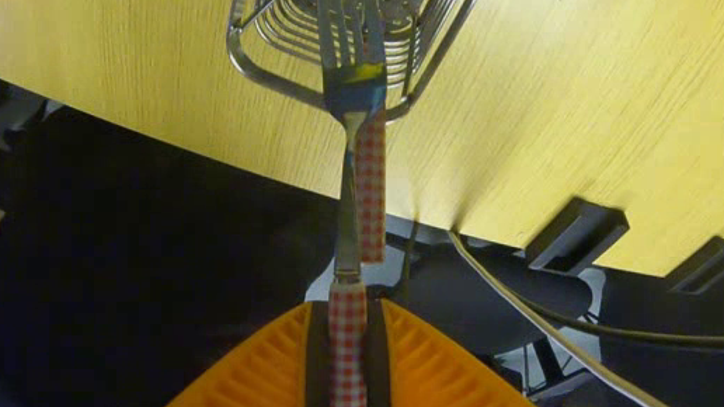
Q1. Camera distance of the spot at pixel x=206, y=110? Measure in centimetres. Return JSON.
A1. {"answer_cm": 31.0}

Q2. Can you tell me which is farther away, the spot at pixel x=573, y=188 or the spot at pixel x=357, y=169? Return JSON.
A2. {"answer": "spot at pixel x=573, y=188"}

Q3. In this picture, how far from the camera is the spot at pixel x=536, y=226? Measure in centimetres. Return JSON.
A3. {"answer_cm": 34.1}

Q4. Can you tell how far the spot at pixel x=598, y=16 is from the camera? Measure in centimetres. Return JSON.
A4. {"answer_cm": 20.1}

Q5. What depth would a depth sensor at the camera report for the spot at pixel x=517, y=108? Measure in centimetres. Return JSON.
A5. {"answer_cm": 26.0}

Q6. i need the depth for the spot at pixel x=685, y=75
Measure in centimetres. Return JSON.
A6. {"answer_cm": 21.5}

